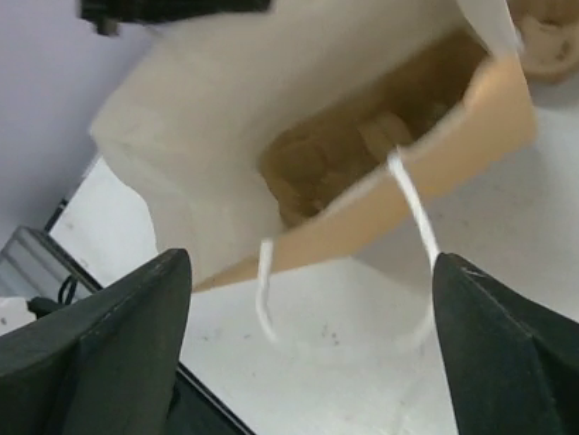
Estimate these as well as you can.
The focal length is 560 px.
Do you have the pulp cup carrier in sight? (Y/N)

Y

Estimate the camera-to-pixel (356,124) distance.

From where the picture was taken, pixel (356,124) is about 0.46 m away.

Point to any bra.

I don't see the bra anywhere in the frame.

